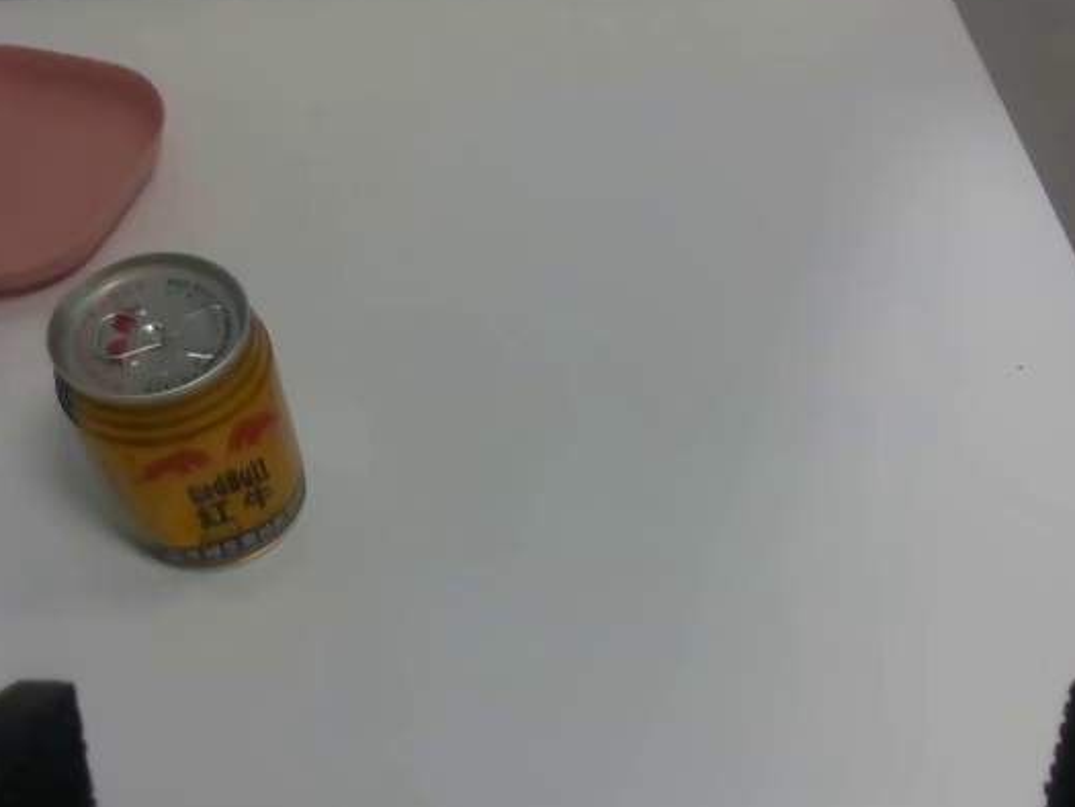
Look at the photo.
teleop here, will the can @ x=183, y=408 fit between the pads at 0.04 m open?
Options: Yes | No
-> No
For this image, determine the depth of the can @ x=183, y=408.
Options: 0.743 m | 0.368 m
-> 0.368 m
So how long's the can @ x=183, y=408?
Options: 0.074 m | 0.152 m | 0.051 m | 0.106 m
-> 0.106 m
